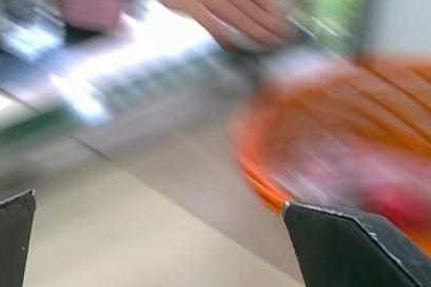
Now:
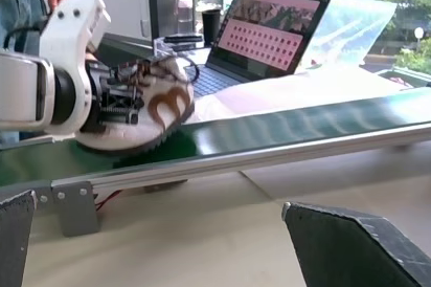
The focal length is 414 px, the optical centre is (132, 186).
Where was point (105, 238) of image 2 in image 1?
out of view
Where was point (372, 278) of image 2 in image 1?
on the gripper
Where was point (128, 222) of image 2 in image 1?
out of view
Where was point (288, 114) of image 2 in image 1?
[118, 93]
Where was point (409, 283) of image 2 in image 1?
on the gripper
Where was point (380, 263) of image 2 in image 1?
on the gripper
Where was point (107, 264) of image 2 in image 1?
out of view
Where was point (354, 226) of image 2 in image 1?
on the gripper
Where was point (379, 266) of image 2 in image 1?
on the gripper
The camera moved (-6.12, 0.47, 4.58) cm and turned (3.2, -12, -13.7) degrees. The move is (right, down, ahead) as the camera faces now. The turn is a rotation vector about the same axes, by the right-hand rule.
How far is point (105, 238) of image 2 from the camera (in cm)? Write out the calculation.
In image 1: out of view, so can't triangulate
Depth ≈ 40.2 cm
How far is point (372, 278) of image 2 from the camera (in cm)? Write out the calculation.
In image 1: it moves with the camera, so can't triangulate
Depth ≈ 7.1 cm
